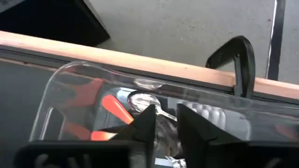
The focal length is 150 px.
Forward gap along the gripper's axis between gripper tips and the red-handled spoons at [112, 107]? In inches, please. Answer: 4.2 inches in the pointing direction.
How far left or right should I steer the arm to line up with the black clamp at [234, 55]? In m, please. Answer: Estimate: 0.109 meters right.
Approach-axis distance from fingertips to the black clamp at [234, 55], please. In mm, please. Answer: 122 millimeters ahead.
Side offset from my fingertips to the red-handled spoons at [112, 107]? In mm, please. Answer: Estimate: 68 millimeters left.
